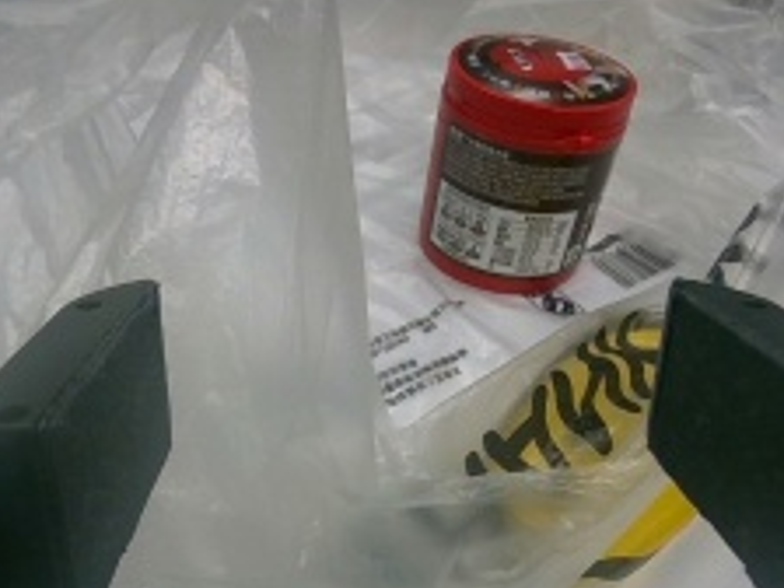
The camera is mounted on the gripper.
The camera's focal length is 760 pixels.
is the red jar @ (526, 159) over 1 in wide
Yes.

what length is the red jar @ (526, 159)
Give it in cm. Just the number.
8.8

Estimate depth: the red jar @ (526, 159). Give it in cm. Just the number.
24.4

